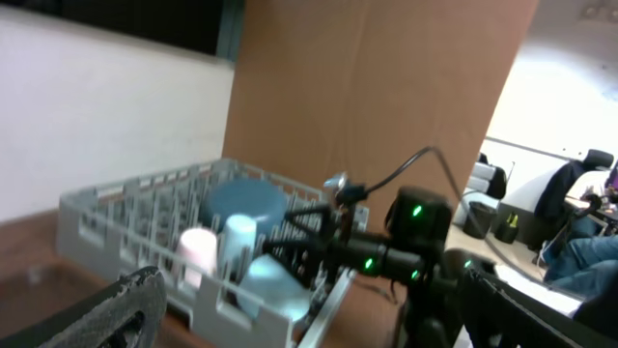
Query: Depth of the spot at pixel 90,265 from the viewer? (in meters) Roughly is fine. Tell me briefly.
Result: Roughly 0.52 m.
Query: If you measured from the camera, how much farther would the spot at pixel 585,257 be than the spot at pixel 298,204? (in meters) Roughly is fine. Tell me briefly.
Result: It's 0.82 m deeper.
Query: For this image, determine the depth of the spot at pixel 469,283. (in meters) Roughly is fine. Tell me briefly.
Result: Depth: 0.09 m.
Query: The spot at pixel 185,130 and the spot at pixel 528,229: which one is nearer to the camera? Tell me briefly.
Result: The spot at pixel 185,130 is closest.
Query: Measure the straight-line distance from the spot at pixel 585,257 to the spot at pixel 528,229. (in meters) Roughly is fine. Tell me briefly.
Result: Close to 1.79 m.
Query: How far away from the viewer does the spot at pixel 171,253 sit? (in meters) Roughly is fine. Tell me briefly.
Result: About 0.45 m.
